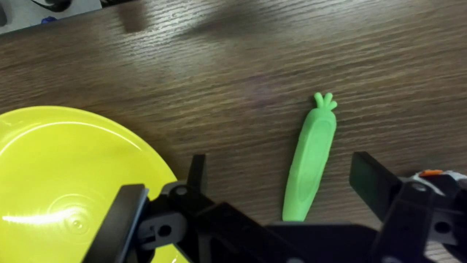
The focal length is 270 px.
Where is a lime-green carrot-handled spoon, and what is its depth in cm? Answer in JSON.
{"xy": [316, 133], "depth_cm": 17.5}
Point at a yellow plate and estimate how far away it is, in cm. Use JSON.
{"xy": [73, 155], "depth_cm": 20.3}
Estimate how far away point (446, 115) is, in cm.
18.0
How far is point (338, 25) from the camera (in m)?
0.17
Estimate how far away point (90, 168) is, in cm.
20.5
